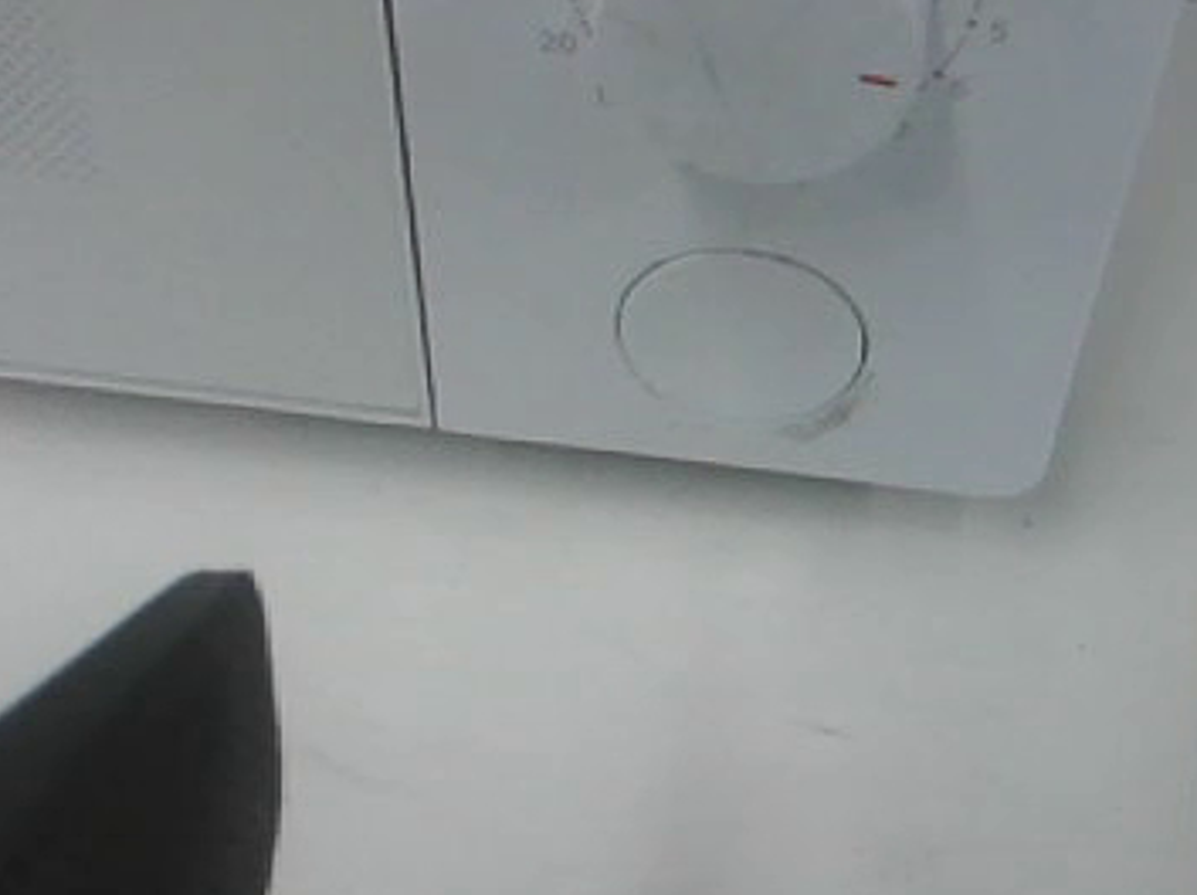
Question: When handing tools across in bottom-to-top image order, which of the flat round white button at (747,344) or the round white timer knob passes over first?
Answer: the flat round white button

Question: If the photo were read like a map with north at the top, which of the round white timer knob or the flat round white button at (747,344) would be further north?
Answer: the round white timer knob

